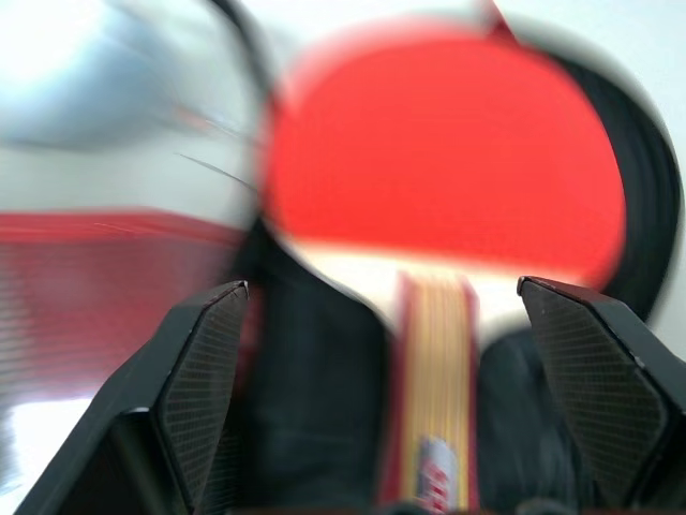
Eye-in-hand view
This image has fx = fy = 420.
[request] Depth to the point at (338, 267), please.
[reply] Close to 186 millimetres.
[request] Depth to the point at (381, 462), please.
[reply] Close to 151 millimetres.
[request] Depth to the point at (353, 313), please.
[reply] Close to 177 millimetres.
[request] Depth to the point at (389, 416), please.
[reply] Close to 158 millimetres.
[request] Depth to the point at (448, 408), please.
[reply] Close to 158 millimetres.
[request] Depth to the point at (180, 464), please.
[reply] Close to 64 millimetres.
